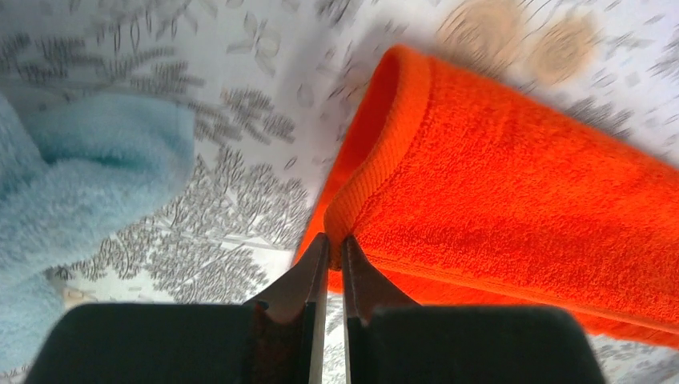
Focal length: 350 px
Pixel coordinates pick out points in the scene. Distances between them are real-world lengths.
How far are pixel (493,278) and pixel (396,246) from each other?
Around 61 millimeters.

How far are pixel (172,206) and pixel (599,292) from each other?
Around 242 millimeters.

How far are pixel (50,250) and pixel (171,151) from each other?
Around 47 millimeters.

How far off is pixel (50,250) from whoever took this picture?
Roughly 100 millimeters from the viewpoint.

how far away is pixel (172,206) from the camera in this shot
It's about 160 millimeters away.

what depth is pixel (409,55) at
Roughly 128 millimeters.

I want to know how far pixel (396,246) is from the camera.
About 159 millimeters.

Tell me which of pixel (599,292) and pixel (171,151) sits nearer to the lens.
Pixel (171,151) sits closer.

